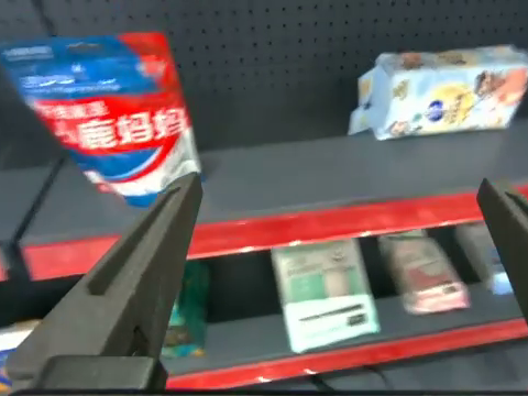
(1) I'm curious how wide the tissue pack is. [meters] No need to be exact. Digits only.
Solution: 0.11
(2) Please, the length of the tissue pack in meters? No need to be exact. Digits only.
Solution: 0.24
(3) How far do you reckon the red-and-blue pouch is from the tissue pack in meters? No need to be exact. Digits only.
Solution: 0.40
